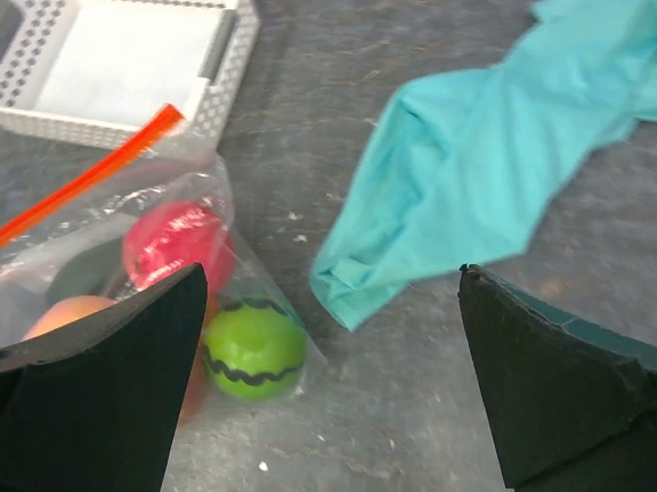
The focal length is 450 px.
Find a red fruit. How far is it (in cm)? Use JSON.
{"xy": [180, 235], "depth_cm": 31.8}
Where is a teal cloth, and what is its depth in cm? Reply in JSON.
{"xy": [471, 150], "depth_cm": 39.4}
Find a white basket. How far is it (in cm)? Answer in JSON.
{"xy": [116, 35], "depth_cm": 55.3}
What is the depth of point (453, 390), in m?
0.372
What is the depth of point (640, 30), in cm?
41.0
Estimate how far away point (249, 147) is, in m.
0.477
